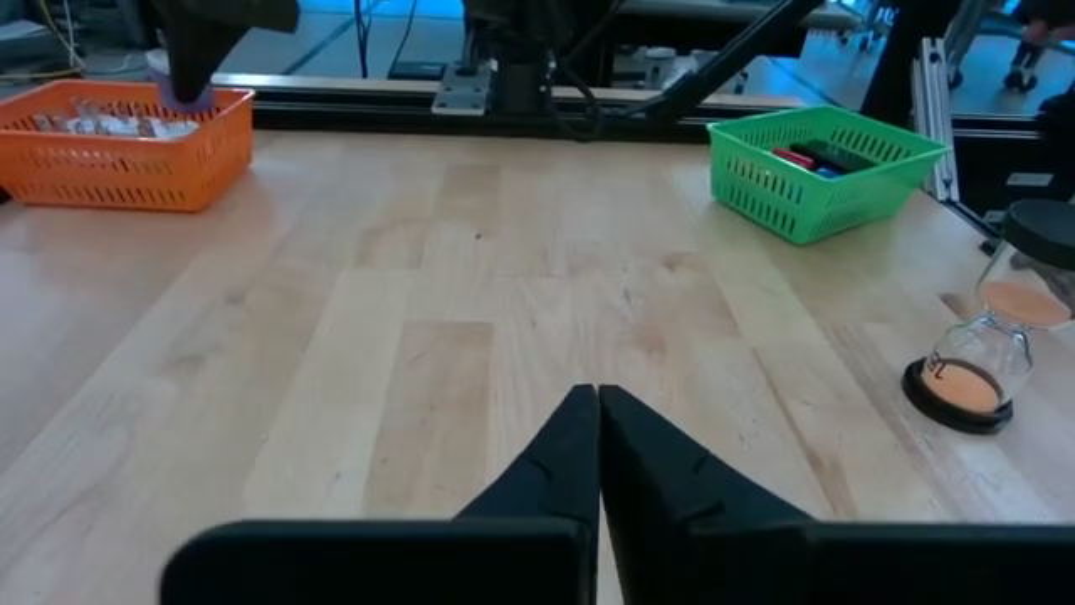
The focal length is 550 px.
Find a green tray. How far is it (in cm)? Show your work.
Pixel: (803, 204)
Endpoints: (713, 191), (948, 151)
Span in the image = √((948 - 713)² + (191 - 151)²) = 238 px
True span ≈ 16.9 cm
Distance = focal length × true span / span in the image = 550 × 16.9 / 238 = 39.1 cm
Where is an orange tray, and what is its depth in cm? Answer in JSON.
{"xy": [88, 170], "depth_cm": 35.0}
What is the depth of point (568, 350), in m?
0.285
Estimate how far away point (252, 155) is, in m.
0.460
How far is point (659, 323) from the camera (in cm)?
30.8
